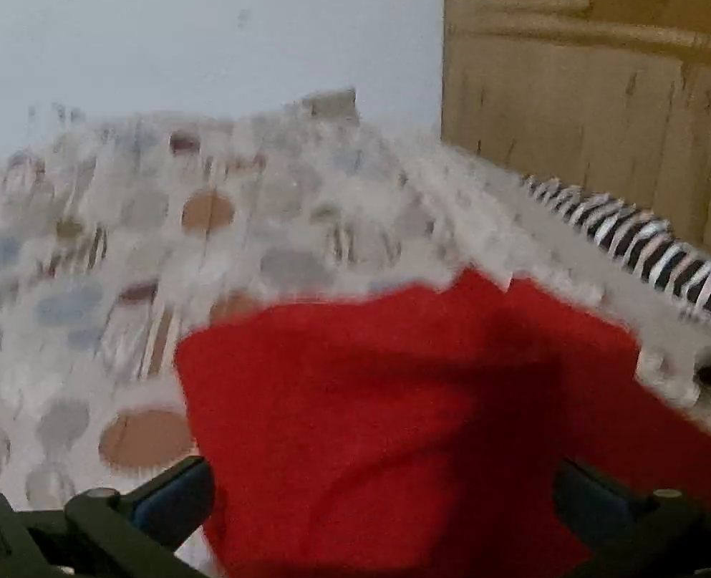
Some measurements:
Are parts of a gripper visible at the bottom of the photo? Yes, on both sides.
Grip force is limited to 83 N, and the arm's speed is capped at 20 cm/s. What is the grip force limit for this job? 83 N
I'm wondering how far the black-and-white striped cloth located at [701, 281] is from the patterned bedsheet located at [21, 295]. (in centimetres) About 75.0 cm.
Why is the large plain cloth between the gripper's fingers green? It isn't green; the plain cloth between the fingers is red.
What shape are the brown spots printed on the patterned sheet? The brown spots are round or oval.
Estimate depth: the patterned bedsheet located at [21, 295]. (in centimetres) About 44.2 cm.
